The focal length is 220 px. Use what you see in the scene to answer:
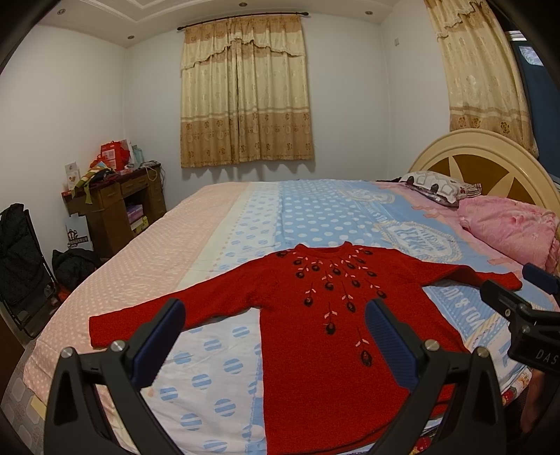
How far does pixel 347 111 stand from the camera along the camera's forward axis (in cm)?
196.9

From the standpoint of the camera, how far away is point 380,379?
234mm

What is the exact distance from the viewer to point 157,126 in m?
2.052

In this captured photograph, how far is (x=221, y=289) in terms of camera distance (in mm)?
446

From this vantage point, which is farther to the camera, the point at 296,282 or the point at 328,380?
the point at 296,282

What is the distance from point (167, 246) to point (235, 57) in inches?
88.38

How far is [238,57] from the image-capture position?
1674 millimetres

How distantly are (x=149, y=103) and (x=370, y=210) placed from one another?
2718 mm

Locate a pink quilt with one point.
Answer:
(508, 228)

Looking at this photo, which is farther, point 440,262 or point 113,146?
point 113,146

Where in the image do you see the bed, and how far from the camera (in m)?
(245, 217), 0.853 m

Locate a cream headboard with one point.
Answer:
[490,161]

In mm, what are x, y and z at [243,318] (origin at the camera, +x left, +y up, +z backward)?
(56, -151, -377)

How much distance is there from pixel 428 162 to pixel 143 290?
2.052 m

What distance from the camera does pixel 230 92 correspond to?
73.72 inches

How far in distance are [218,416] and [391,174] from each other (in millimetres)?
2596

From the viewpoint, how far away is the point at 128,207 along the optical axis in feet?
5.962

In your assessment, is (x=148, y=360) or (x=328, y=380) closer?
(x=148, y=360)

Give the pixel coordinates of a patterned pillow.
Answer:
[434,186]

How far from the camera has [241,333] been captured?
342 millimetres

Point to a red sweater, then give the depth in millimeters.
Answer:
(336,315), 364 millimeters

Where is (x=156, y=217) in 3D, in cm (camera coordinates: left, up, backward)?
(135.5, 23.7, -218.8)
